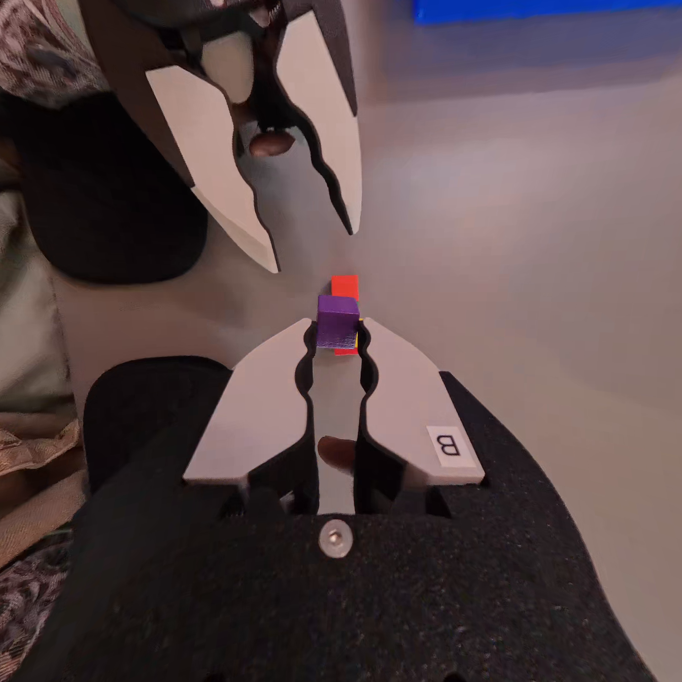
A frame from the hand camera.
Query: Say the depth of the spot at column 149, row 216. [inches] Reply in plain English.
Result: About 8.4 inches.
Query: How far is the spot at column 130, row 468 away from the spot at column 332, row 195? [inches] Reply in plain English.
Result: ~6.1 inches
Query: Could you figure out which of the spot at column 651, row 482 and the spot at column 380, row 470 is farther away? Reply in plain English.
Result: Farther: the spot at column 651, row 482
